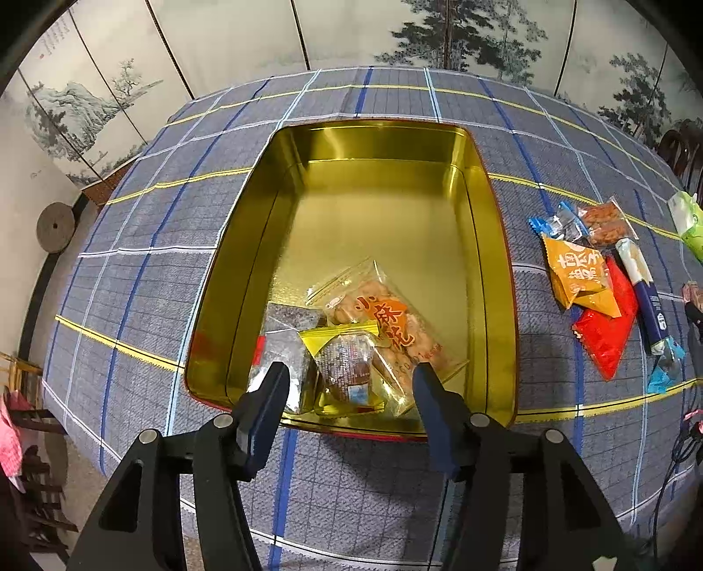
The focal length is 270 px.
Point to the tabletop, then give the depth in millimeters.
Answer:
[145, 246], 243 millimeters

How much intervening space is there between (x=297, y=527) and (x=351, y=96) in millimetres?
487

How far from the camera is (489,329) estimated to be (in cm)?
15.8

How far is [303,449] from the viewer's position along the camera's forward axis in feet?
0.492

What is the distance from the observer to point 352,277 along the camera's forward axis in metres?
0.180

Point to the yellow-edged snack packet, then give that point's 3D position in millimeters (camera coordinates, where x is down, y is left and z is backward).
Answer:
(349,374), at (39, 0, -138)

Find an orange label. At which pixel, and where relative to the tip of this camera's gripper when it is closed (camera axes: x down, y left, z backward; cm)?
(382, 316), offset (-2.4, -1.9, -2.7)

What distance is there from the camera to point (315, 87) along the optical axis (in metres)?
0.348

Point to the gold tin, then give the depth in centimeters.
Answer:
(501, 264), 14.1 centimeters

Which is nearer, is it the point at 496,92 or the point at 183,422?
the point at 183,422

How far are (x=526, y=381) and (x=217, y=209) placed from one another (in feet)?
1.016

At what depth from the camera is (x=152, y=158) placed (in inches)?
13.30

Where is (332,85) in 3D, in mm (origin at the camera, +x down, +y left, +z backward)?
(-353, 29, -345)

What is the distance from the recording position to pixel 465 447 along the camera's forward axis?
6.6 centimetres

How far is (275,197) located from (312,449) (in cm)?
20.5

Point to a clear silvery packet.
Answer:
[284, 352]

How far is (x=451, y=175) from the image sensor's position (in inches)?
8.92

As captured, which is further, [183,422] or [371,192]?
[371,192]

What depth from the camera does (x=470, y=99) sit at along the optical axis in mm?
298

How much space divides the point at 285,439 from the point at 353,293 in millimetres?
105

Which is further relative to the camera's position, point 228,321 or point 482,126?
point 482,126

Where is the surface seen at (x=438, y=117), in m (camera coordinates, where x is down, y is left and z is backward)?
(-0.230, -0.112, -0.275)
